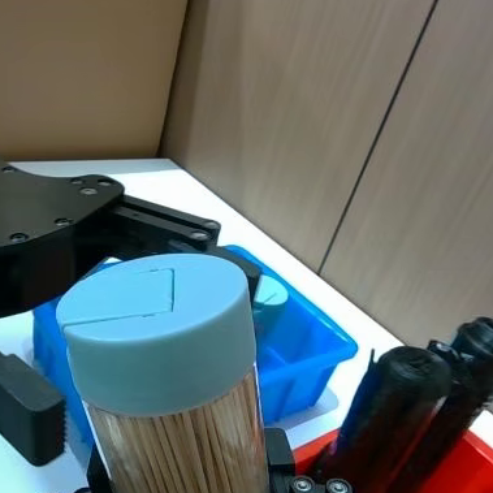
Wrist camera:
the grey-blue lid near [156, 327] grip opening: 0.043 meters.
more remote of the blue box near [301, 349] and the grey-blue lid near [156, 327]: The blue box.
